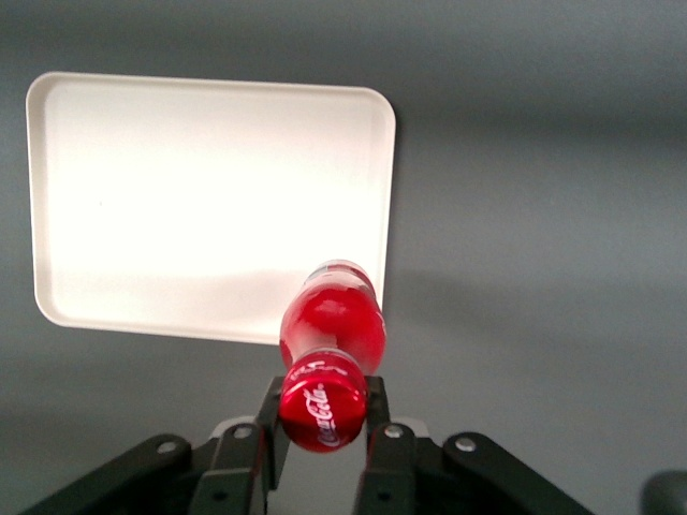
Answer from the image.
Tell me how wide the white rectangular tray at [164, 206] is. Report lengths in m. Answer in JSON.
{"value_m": 0.271}
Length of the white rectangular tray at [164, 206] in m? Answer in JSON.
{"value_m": 0.381}
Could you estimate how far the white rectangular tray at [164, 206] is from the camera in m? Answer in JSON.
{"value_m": 0.437}
